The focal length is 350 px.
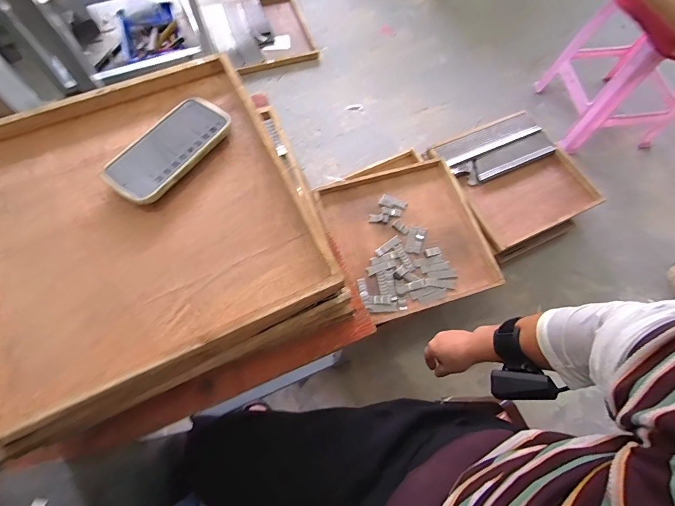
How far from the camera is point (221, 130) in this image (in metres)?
0.475

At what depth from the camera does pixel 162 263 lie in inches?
16.76

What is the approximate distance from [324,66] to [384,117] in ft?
1.203

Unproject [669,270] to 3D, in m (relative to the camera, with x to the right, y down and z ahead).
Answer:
(1.072, 0.056, 1.133)

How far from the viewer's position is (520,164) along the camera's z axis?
1.141 metres

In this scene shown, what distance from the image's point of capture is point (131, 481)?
433 millimetres

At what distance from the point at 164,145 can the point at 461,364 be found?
20.18 inches

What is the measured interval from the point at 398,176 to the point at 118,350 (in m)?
0.832

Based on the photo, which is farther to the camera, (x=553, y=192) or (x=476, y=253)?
(x=553, y=192)

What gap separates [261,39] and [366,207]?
97.9cm

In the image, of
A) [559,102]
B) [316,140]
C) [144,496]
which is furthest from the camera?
[559,102]

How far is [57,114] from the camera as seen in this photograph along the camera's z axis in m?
0.478

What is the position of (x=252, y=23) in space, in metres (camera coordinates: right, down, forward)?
(-0.354, -0.953, 1.456)

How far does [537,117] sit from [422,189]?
761 mm

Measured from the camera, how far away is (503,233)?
1054mm

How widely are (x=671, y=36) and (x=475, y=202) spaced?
68.1cm

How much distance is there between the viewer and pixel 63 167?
46.3cm

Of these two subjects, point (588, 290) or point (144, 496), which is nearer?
point (144, 496)

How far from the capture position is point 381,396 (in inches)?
38.10

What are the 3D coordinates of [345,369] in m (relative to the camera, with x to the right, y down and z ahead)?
(0.022, 0.328, 0.988)

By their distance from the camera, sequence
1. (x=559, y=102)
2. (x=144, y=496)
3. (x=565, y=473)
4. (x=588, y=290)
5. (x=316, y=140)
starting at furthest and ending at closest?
(x=559, y=102), (x=316, y=140), (x=588, y=290), (x=144, y=496), (x=565, y=473)

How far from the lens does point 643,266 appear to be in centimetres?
115.4

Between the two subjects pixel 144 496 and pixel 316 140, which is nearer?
pixel 144 496
